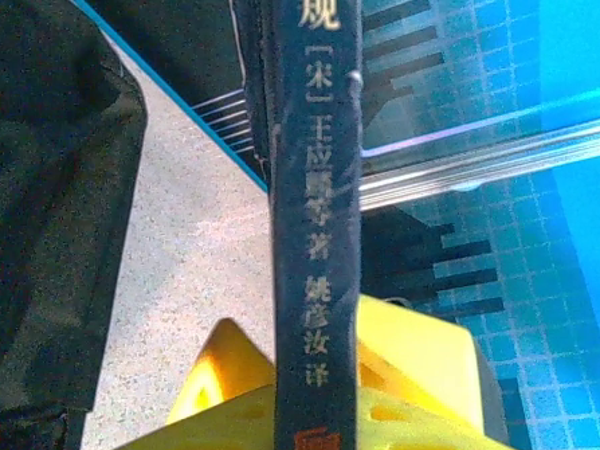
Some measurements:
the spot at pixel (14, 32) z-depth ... 28 cm
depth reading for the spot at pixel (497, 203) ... 76 cm
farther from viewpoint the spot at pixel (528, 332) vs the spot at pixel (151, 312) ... the spot at pixel (528, 332)
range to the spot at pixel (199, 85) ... 62 cm
